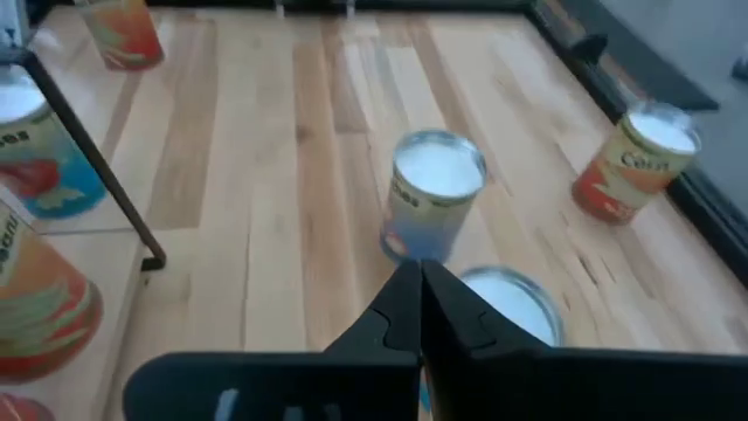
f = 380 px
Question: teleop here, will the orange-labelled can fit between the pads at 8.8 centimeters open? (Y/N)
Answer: Y

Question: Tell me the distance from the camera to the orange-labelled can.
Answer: approx. 33.1 centimeters

